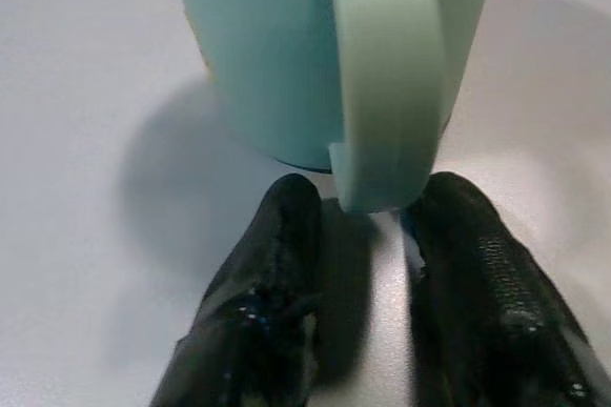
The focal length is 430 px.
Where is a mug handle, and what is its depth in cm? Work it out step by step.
Pixel: (380, 60)
Edge pixels: (338, 61), (442, 57)
Size in pixels = sqrt((442 - 338)^2 + (61 - 57)^2) = 104 px
Physical size ≈ 1.3 cm
Distance from the camera = focal length * physical size / size in pixels = 430 * 1.3 / 104 = 5.4 cm
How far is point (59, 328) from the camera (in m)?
0.096
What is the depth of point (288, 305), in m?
0.064
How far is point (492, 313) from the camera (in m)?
0.061
